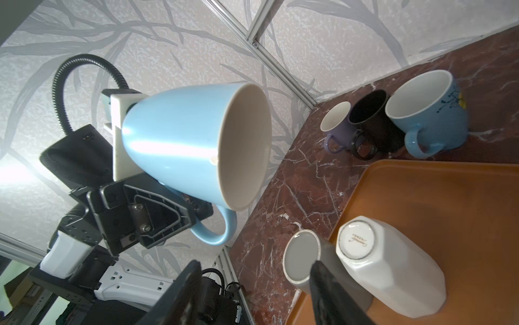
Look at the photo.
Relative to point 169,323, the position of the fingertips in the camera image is higher.
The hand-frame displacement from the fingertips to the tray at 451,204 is 28.1 cm right, 7.5 cm down and 13.9 cm forward.
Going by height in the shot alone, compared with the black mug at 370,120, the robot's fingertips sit lower.
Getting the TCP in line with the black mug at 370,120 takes 22.8 cm right and 0.1 cm up.
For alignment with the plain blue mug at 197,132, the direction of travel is left.
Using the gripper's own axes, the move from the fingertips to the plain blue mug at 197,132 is 3.1 cm left, 5.5 cm up and 4.2 cm forward.
